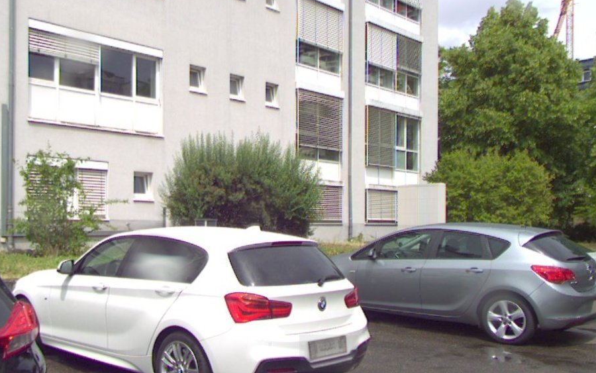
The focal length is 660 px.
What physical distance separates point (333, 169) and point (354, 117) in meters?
2.31

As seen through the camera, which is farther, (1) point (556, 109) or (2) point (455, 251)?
(1) point (556, 109)

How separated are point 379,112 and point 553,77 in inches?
591

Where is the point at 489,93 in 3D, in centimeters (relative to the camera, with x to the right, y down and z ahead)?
(987, -470, 3810)

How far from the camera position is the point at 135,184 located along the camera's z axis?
17.9 meters

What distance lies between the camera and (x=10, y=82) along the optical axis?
1384 cm

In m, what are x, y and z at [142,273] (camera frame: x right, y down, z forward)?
(-1.37, 0.74, 5.64)

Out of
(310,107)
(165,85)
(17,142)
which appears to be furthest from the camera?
(310,107)

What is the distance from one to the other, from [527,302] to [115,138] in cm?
1089

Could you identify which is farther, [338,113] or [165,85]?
[338,113]

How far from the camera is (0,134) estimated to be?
541 inches

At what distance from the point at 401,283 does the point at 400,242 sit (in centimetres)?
60

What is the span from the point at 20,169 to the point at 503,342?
10.5 metres

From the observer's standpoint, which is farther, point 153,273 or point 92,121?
point 92,121

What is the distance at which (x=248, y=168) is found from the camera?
13.4 m

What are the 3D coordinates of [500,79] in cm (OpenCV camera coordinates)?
(1124, -577, 4106)

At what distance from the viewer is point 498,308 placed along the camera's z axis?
907cm

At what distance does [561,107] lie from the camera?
36441 mm

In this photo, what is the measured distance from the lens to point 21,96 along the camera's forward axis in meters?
14.2

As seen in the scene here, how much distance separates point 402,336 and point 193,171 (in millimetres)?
6074

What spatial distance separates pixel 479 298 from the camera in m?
9.15

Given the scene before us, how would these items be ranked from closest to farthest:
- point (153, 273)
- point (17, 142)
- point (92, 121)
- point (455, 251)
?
point (153, 273), point (455, 251), point (17, 142), point (92, 121)

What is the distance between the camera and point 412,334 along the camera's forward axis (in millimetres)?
9205
